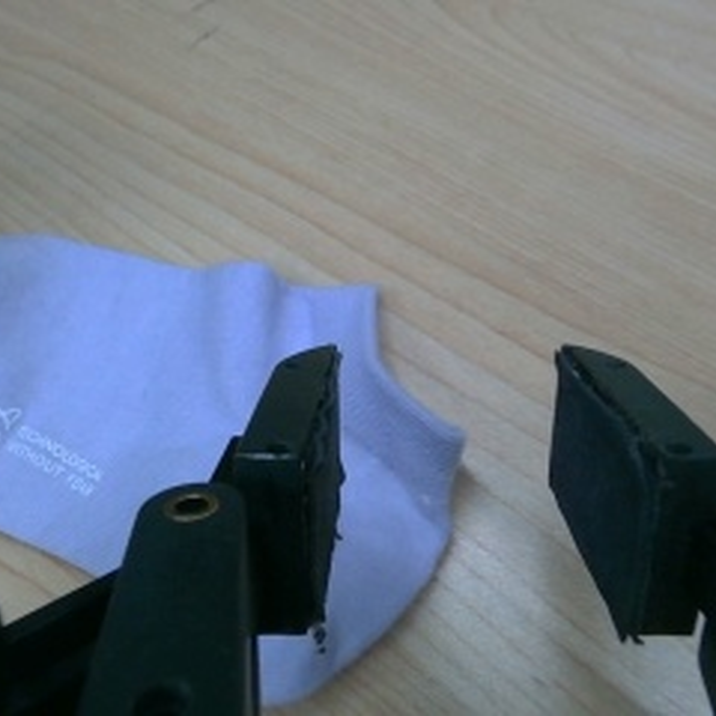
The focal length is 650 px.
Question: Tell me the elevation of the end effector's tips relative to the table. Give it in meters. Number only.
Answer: 0.034

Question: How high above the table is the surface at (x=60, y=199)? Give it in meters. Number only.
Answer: 0.000

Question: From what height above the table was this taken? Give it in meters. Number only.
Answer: 0.133

